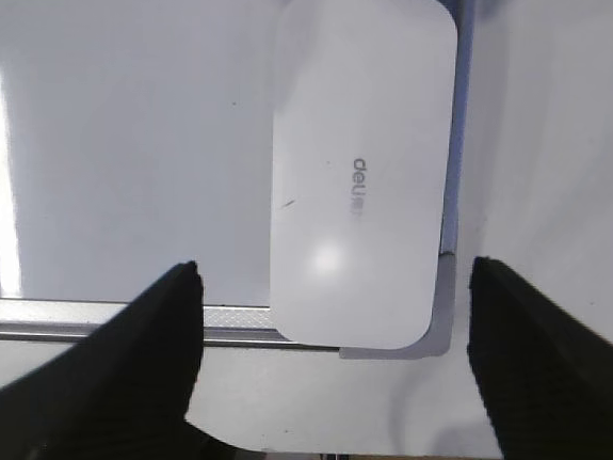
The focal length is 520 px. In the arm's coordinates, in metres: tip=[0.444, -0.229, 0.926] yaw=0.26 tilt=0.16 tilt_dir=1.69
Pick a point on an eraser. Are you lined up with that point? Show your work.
Eraser: at (360, 167)
Going straight down, the gripper lands at: (326, 208)
Gap right in the picture ≈ 0.012 m
Gap up in the picture ≈ 0.014 m
Picture right, in the arm's axes = (cos(yaw), sin(yaw)) = (cos(0.26), sin(0.26)) = (0.966, 0.257)
Picture up, in the arm's axes = (-sin(yaw), cos(yaw)) = (-0.257, 0.966)
Move = gap right × picture right + gap up × picture up = 0.012 × (0.966, 0.257) + 0.014 × (-0.257, 0.966) = (0.008, 0.017) m
Goal = tip + move = (0.444, -0.229) + (0.008, 0.017) = (0.452, -0.212) m
Distance to move = √(0.008² + 0.017²) = 0.019 m
Lined up (within 0.02 m)? 0.019 < 0.02, so yes
